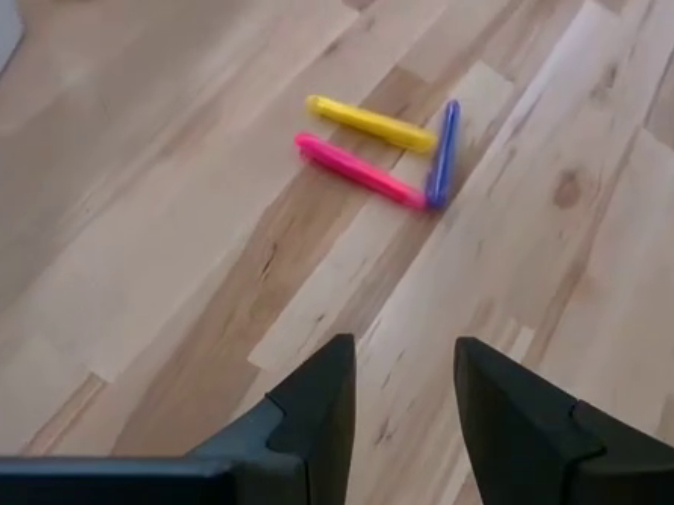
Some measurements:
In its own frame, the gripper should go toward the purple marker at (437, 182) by 0.033 metres to the right and 0.005 metres up.
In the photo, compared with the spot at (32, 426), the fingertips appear higher.
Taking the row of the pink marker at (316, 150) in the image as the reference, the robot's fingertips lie below it.
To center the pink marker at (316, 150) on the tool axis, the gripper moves 0.043 metres to the left and 0.026 metres up.
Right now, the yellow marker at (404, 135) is 0.237 metres from the gripper tips.
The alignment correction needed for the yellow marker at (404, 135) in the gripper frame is 0.012 metres to the right and 0.033 metres up.
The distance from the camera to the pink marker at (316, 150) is 0.299 metres.
